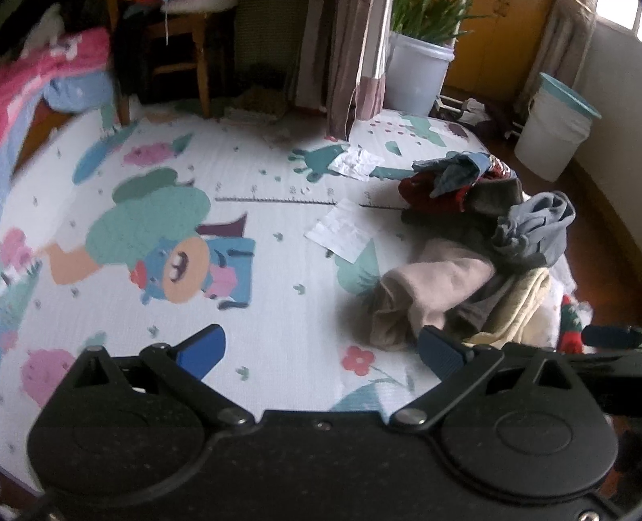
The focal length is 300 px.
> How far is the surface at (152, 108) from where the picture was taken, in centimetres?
106.4 cm
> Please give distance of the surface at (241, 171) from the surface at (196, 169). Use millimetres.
141 mm
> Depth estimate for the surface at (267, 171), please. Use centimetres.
81.9 cm
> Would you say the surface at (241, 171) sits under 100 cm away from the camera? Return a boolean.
true
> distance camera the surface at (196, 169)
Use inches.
31.5 in
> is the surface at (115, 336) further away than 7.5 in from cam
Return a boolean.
true
